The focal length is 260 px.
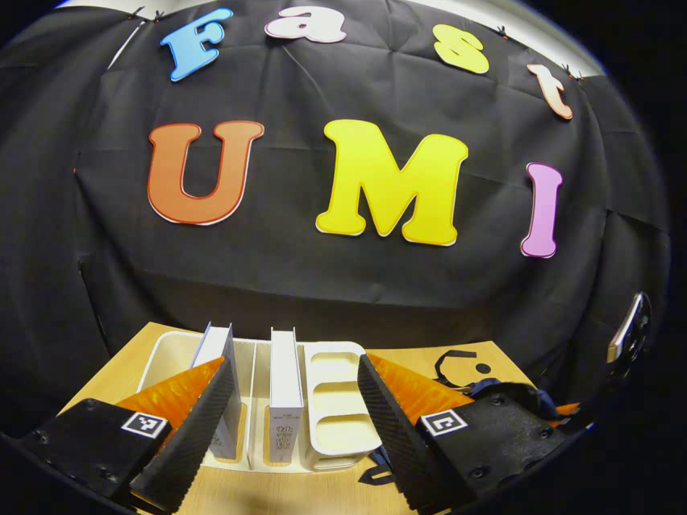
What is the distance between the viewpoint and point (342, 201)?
51.0 centimetres

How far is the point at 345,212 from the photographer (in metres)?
0.517

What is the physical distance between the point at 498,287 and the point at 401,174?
0.433 meters

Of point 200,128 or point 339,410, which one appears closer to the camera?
point 339,410

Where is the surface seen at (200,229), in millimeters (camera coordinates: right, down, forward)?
(-306, -70, 484)

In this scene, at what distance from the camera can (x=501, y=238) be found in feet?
1.845

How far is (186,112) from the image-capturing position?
0.407 m

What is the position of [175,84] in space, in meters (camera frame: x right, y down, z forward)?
(-0.379, -0.489, 0.377)

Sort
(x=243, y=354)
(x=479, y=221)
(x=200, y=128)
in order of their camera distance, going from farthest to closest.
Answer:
(x=479, y=221) → (x=200, y=128) → (x=243, y=354)

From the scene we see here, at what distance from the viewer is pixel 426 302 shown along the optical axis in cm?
60.2

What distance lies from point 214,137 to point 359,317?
56.9 centimetres

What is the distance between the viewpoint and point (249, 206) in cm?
49.0

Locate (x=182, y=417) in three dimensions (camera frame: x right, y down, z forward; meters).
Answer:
(-0.059, 0.074, 0.067)

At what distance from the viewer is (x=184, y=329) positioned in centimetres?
56.2

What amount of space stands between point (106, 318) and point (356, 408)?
723 millimetres

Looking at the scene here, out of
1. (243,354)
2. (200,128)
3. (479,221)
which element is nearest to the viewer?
(243,354)

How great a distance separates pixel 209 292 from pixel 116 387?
0.336m

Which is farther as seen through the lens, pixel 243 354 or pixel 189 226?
pixel 189 226

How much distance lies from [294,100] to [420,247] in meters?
0.458

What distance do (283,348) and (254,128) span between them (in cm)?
47.5

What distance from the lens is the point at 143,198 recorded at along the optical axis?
44.2 centimetres

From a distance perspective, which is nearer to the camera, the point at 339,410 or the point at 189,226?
the point at 339,410

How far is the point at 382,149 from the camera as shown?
489mm
